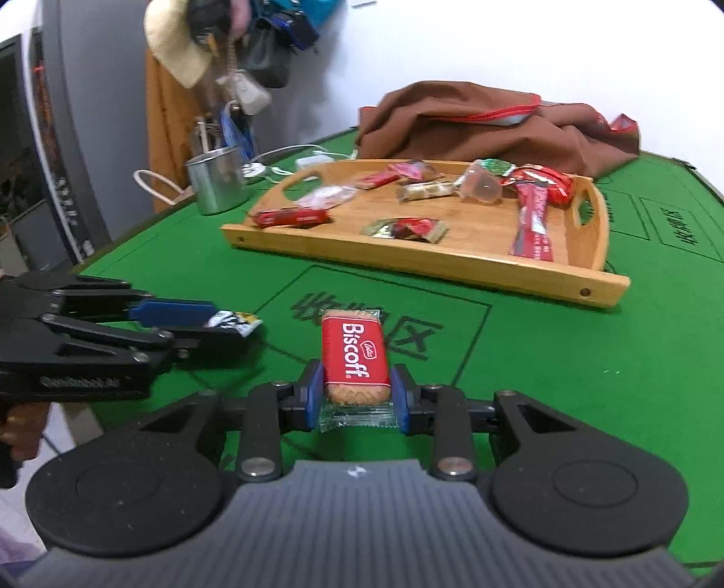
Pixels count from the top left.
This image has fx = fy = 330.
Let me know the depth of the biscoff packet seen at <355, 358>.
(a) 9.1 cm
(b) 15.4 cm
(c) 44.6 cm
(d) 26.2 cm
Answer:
b
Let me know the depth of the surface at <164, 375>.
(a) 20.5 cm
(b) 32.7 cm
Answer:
a
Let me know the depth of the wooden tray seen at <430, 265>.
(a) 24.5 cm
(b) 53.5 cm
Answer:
a
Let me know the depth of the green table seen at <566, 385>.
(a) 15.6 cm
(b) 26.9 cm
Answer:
a
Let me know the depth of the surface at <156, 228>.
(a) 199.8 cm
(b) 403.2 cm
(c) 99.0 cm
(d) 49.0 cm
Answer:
d
